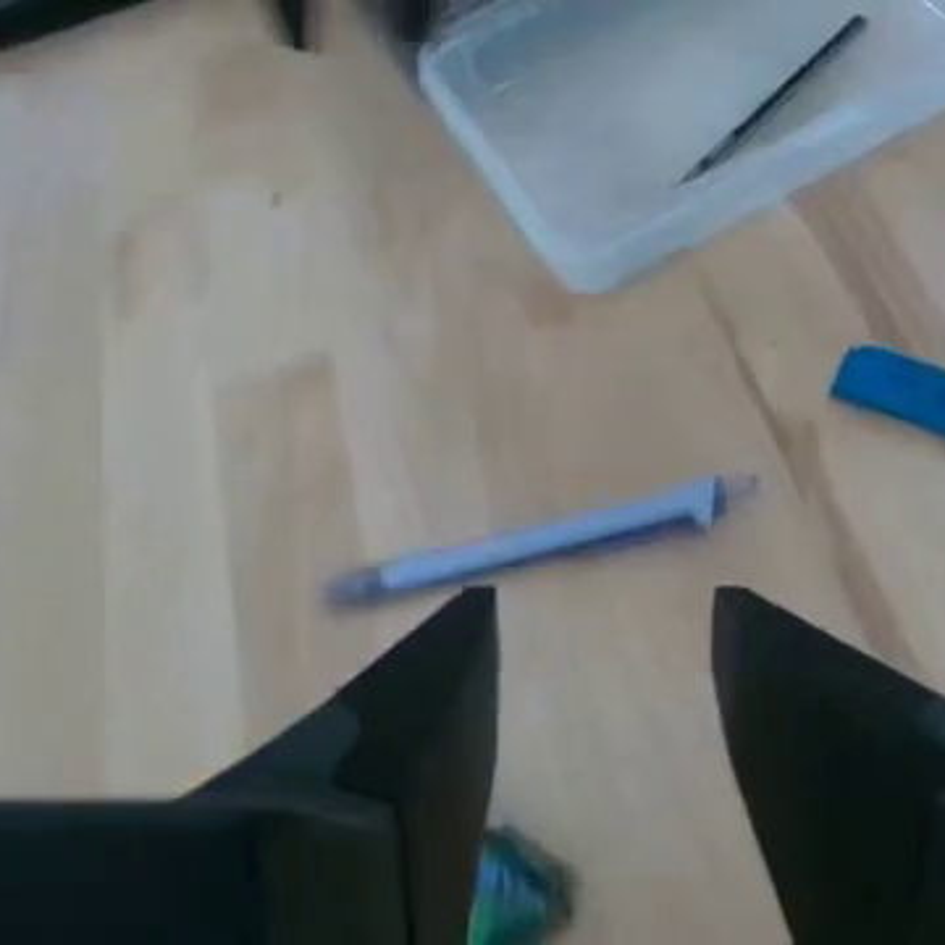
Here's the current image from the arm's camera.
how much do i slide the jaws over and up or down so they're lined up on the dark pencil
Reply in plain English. Roughly 6.7 cm right and 6.6 cm up.
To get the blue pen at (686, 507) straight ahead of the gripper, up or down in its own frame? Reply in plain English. It's down in the gripper's frame.
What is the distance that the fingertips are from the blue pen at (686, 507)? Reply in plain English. roughly 15.7 cm
